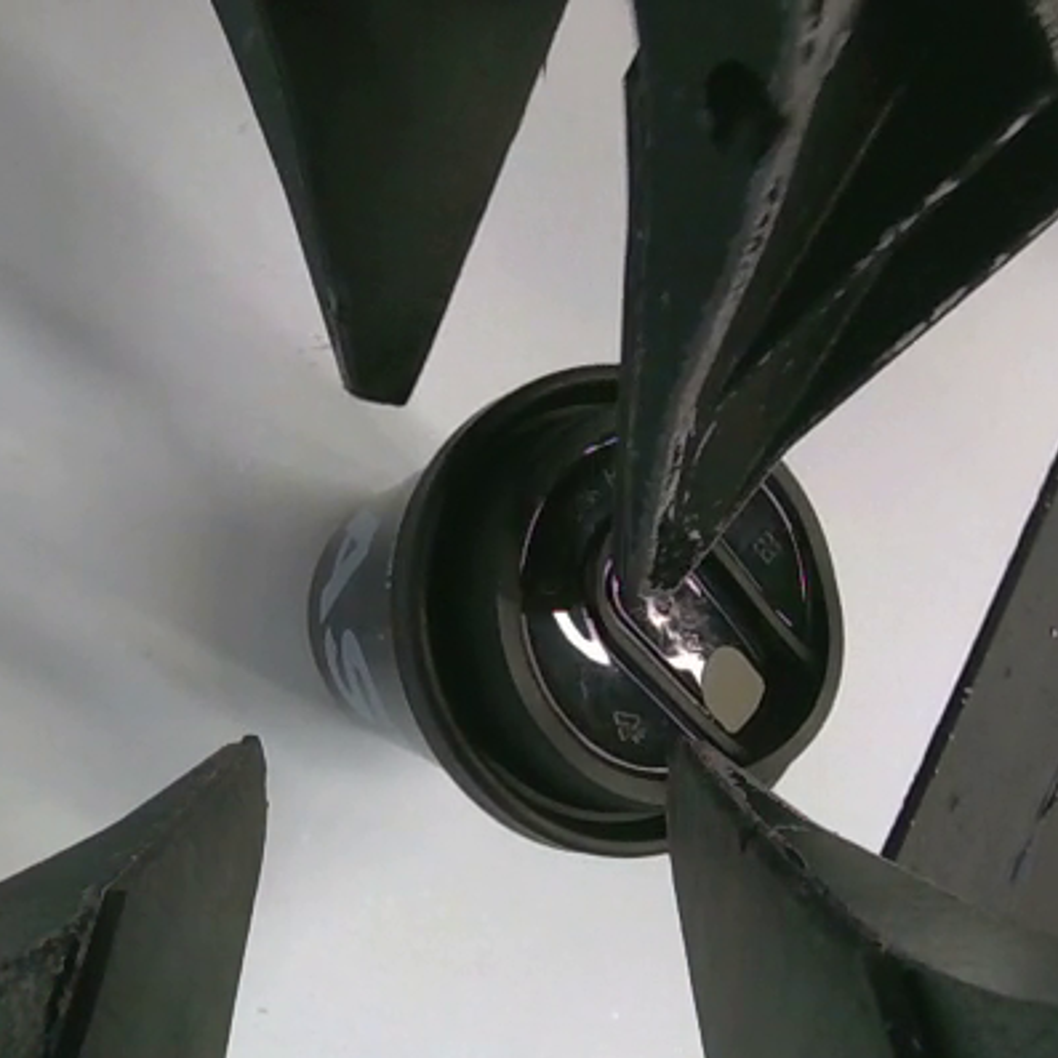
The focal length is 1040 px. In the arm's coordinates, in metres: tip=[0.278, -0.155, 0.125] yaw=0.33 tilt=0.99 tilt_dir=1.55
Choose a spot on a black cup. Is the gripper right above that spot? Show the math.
Black cup: pixel (475, 627)
Where the gripper would land: (236, 732)
Offset right in the image ≈ 0.014 m
Offset up in the image ≈ 0.022 m
Image right, in the arm's axes = (cos(yaw), sin(yaw)) = (cos(0.33), sin(0.33)) = (0.946, 0.324)
Image up, in the arm's axes = (-sin(yaw), cos(yaw)) = (-0.324, 0.946)
Move = offset right × image right + offset up × image up = 0.014 × (0.946, 0.324) + 0.022 × (-0.324, 0.946) = (0.006, 0.025) m
Goal = tip + move = (0.278, -0.155) + (0.006, 0.025) = (0.284, -0.130) m
Length of the move = √(0.006² + 0.025²) = 0.026 m
Lined up (within 0.02 m)? 0.026 ≥ 0.02, so no
